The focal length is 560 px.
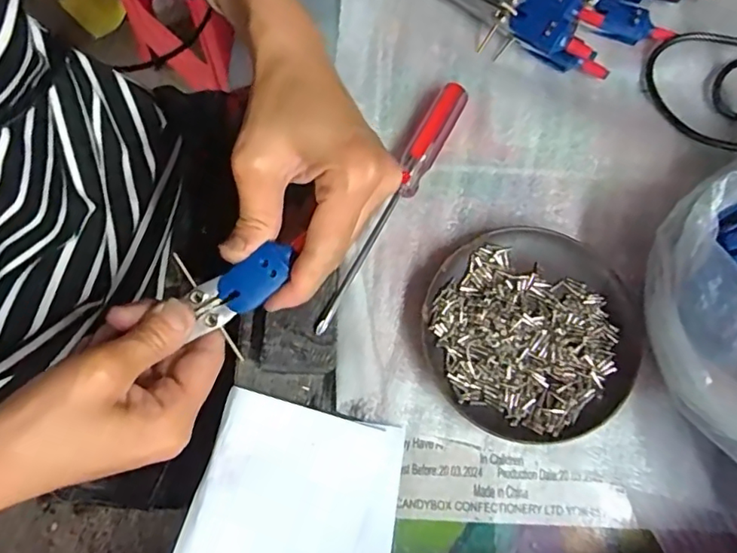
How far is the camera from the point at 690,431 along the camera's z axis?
30.7 cm

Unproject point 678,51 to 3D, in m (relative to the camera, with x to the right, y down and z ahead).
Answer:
(0.208, -0.151, 0.375)

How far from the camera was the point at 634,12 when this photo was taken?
37.6 cm

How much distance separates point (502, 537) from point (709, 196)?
20.3 centimetres

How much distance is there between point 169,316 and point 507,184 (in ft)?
0.710

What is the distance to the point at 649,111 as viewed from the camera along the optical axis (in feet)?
1.205

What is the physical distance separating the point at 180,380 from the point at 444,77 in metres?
0.252

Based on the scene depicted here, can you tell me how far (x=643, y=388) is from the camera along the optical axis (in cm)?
31.1

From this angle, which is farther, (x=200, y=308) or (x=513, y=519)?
(x=513, y=519)

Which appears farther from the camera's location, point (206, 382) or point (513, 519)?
point (513, 519)

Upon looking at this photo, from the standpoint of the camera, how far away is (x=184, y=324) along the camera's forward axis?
26.3 cm

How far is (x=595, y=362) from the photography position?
0.310m

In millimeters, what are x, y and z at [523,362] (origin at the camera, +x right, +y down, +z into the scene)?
(85, 47, 309)

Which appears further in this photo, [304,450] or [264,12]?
[304,450]

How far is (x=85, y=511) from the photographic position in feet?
2.844

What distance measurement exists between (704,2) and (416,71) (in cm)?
21.0

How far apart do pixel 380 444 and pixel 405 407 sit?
0.025m

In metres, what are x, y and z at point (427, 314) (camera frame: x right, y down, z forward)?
(0.033, 0.021, 0.311)

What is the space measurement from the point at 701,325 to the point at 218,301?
23.6 cm

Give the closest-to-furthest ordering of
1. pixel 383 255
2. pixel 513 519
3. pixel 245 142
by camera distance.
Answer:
pixel 245 142 < pixel 513 519 < pixel 383 255

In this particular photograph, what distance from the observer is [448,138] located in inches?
14.16

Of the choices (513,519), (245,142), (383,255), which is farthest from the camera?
(383,255)

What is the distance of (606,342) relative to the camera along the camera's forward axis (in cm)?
31.3
